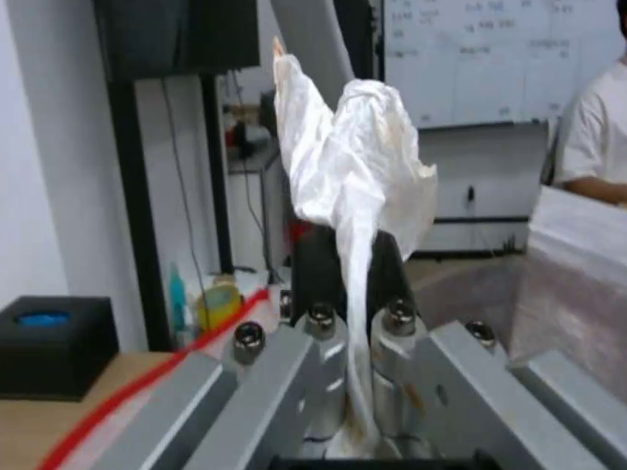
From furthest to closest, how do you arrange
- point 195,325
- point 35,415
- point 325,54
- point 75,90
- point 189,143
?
point 325,54, point 189,143, point 195,325, point 75,90, point 35,415

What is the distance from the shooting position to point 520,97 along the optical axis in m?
2.394

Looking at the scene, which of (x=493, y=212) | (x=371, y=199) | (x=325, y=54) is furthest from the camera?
(x=493, y=212)

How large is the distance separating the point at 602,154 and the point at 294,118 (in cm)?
177.4

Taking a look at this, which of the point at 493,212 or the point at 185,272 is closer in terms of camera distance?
the point at 185,272

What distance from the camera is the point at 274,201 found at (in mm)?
2104

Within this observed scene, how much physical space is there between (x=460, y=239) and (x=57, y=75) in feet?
8.886

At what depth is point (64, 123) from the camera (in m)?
0.700

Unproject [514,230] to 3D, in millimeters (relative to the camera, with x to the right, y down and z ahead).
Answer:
(1512, -26, 2744)

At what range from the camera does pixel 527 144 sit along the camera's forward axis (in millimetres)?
2616

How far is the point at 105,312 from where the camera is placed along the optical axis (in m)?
0.692

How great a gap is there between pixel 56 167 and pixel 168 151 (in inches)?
15.65

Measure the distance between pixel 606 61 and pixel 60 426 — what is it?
121.24 inches

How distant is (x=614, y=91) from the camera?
4.781 ft

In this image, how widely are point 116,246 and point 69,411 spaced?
0.337 m

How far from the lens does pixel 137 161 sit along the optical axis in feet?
2.547

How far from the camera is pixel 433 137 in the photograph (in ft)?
8.698

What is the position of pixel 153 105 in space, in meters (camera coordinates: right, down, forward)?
(-0.444, -0.270, 0.975)

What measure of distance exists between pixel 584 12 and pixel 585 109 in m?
1.206

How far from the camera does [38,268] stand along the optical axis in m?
0.707

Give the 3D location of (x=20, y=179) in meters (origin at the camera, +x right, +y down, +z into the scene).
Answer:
(-0.554, -0.079, 0.658)

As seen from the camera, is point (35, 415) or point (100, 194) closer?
point (35, 415)
